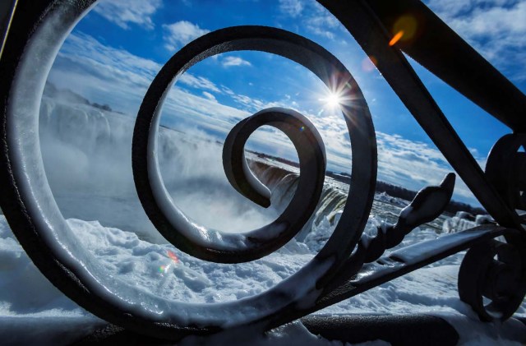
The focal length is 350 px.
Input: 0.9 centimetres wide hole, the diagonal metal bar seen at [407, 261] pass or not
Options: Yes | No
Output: No
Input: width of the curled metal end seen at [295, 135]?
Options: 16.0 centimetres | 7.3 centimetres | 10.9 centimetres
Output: 7.3 centimetres
